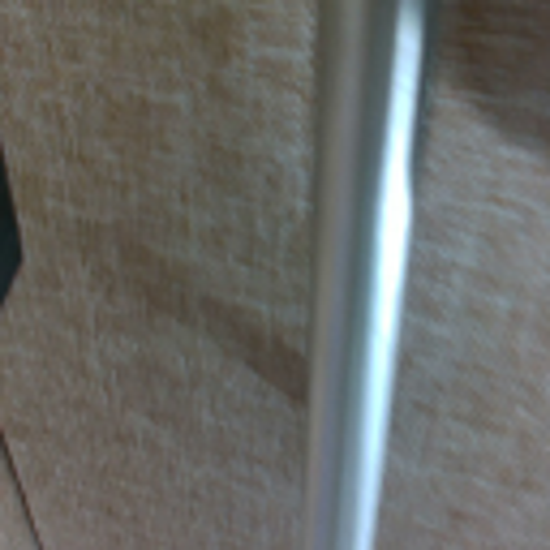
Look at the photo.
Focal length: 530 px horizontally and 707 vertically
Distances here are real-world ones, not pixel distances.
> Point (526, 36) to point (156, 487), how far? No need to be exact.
Approx. 0.13 m
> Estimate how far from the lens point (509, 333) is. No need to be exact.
Approx. 0.10 m
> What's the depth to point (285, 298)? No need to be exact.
Approx. 0.11 m
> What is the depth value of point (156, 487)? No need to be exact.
Approx. 0.15 m
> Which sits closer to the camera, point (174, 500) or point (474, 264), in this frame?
Point (474, 264)
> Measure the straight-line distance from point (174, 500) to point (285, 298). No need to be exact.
Approx. 0.07 m
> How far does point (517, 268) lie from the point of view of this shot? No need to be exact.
Approx. 0.09 m
